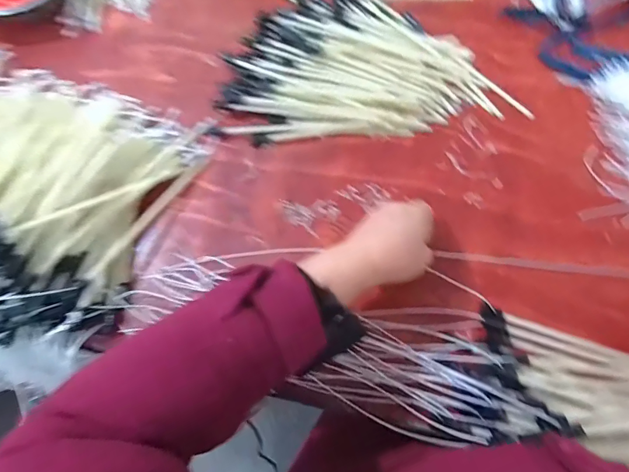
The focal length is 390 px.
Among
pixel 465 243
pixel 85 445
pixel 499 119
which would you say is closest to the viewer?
pixel 85 445

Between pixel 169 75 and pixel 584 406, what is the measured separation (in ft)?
1.97

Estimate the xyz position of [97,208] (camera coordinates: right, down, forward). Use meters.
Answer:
(-0.225, -0.030, 0.438)

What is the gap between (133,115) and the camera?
0.49 metres

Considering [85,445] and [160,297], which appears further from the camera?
[160,297]

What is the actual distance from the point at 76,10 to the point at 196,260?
17.19 inches

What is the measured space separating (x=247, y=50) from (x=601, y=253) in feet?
1.64

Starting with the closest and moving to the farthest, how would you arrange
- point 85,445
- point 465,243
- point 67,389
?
point 85,445 → point 67,389 → point 465,243

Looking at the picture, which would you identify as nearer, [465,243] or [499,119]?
[465,243]

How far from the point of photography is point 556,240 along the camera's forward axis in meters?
0.41

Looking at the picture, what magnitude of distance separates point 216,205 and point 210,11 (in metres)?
0.30

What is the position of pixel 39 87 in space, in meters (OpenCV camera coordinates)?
(-0.316, -0.174, 0.484)

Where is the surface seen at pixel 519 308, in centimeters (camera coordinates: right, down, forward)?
(21.2, 7.4, 38.9)

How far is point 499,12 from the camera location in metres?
0.52

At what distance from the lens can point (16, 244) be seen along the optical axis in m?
0.39

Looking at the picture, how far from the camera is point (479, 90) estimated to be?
0.48 m

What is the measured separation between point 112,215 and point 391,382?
0.34 metres

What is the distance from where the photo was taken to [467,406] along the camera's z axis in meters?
0.35

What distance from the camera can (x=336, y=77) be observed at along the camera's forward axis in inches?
19.11

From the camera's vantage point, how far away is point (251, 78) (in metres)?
0.50

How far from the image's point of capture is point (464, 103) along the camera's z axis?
1.571 feet

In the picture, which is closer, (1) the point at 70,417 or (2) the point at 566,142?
(1) the point at 70,417

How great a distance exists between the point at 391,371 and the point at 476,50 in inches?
17.49
